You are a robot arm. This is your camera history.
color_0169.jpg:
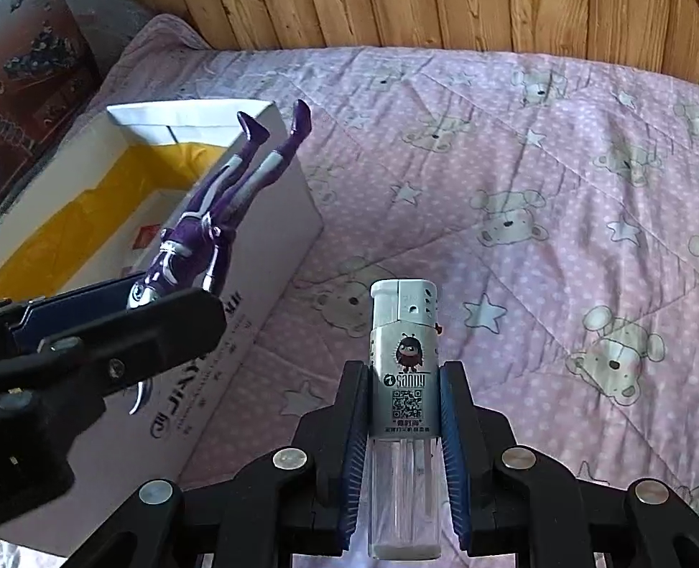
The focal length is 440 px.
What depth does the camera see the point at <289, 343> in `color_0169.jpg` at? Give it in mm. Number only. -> 301
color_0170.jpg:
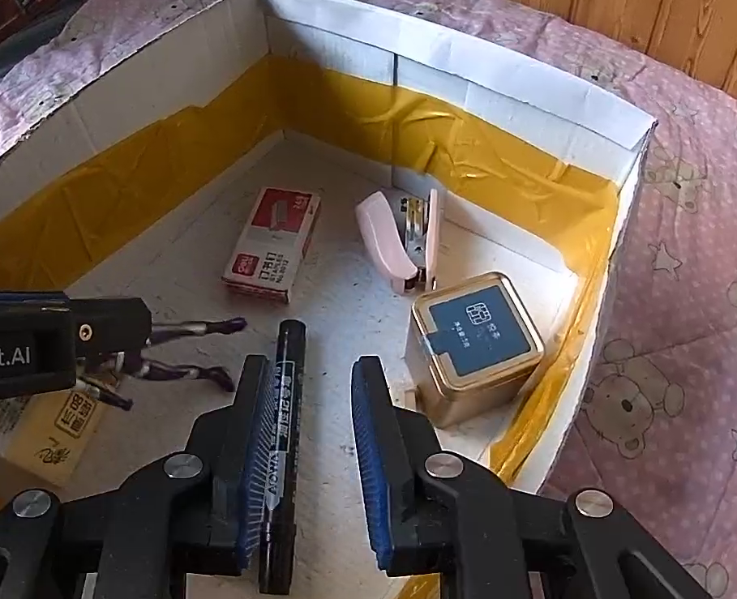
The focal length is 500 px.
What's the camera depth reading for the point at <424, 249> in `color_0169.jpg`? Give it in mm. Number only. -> 316
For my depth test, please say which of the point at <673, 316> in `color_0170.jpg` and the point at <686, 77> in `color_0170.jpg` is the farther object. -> point at <686, 77> in `color_0170.jpg`
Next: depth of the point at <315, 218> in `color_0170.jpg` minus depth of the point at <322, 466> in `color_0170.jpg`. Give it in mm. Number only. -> 66
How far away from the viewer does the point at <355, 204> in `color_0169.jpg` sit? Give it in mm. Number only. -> 362
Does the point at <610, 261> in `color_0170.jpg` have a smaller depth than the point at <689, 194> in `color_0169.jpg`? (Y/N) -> Y.
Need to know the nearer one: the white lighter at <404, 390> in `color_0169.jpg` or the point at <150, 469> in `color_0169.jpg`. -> white lighter at <404, 390> in `color_0169.jpg`
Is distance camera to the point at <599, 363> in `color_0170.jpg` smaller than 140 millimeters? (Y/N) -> N.
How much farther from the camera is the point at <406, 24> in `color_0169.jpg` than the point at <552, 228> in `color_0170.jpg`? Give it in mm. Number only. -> 235
